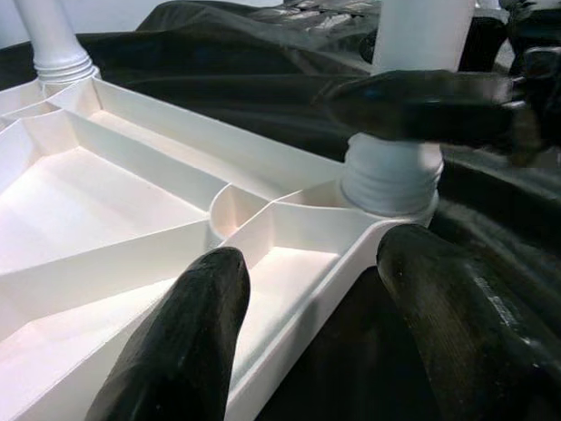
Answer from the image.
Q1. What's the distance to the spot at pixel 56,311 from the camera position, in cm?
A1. about 19 centimetres

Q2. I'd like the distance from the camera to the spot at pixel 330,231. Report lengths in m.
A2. about 0.20 metres

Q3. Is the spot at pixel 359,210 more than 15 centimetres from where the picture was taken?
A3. yes

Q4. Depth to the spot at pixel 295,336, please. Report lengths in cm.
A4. about 15 centimetres

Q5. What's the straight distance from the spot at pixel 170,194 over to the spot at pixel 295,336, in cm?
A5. about 15 centimetres

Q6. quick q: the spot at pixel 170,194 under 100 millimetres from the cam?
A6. no

